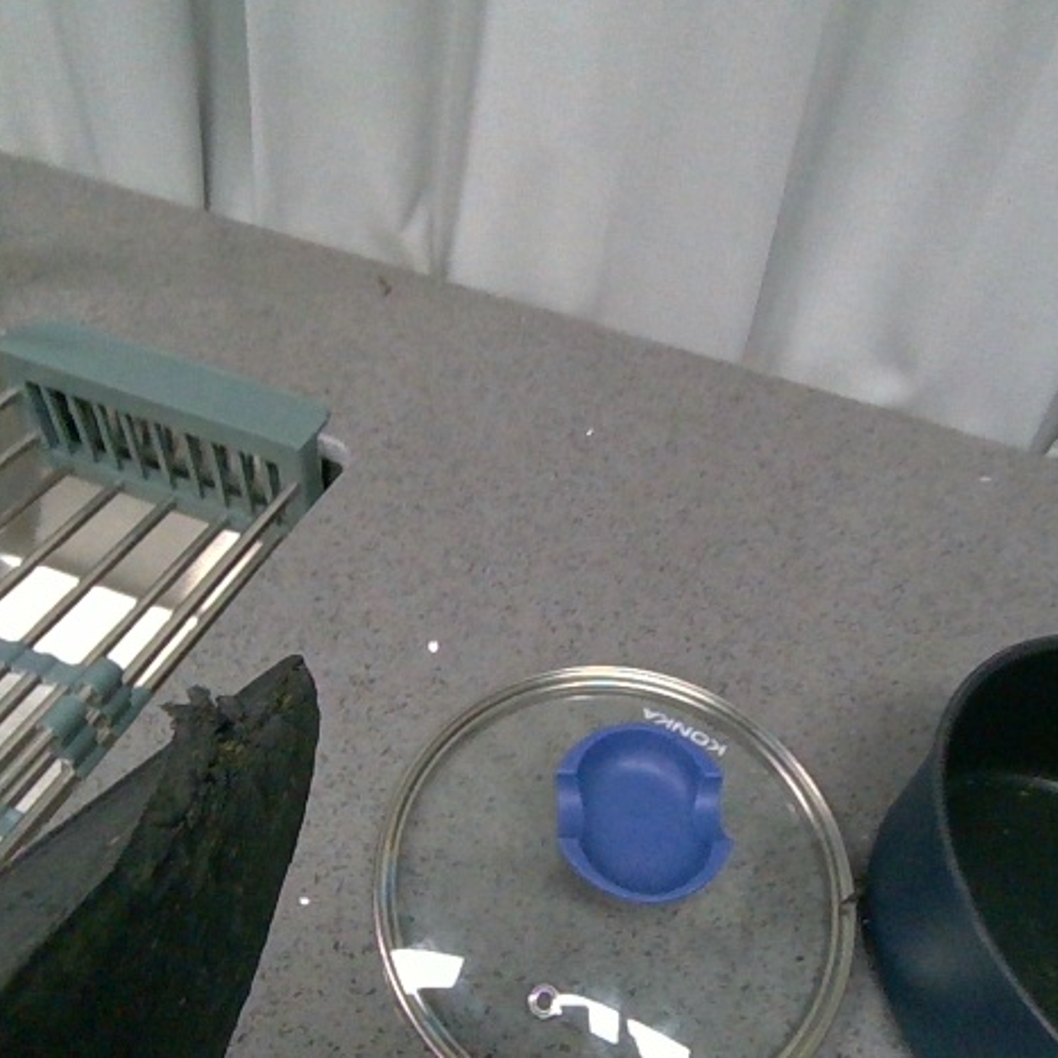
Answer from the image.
To centre the grey dish rack at column 134, row 479 in view, should the wrist camera pan right or left? left
Assuming x increases rightward, does the grey dish rack at column 134, row 479 have a larger x-coordinate than the image's centre pixel? no
